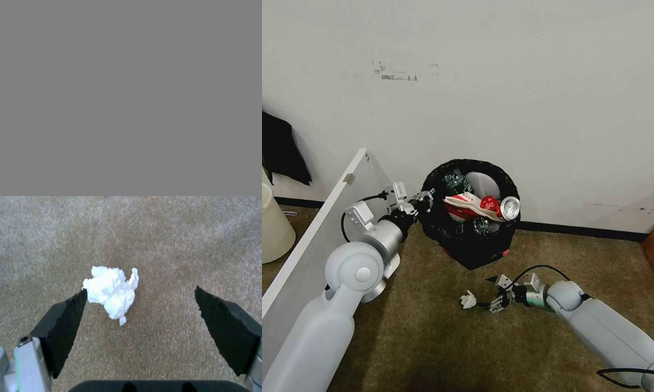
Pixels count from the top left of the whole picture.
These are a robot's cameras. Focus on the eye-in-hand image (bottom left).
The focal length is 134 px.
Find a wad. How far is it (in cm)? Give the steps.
Location: (112, 291)
Edge pixels: (83, 281), (134, 298)
Size in pixels = sqrt((134 - 83)^2 + (298 - 281)^2) = 54 px
True size ≈ 6.6 cm
Distance from the camera = focal length * true size / size in pixels = 134 * 6.6 / 54 = 16.4 cm
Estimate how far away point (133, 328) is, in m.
0.19
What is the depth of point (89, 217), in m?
0.27
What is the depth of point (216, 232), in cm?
24.6
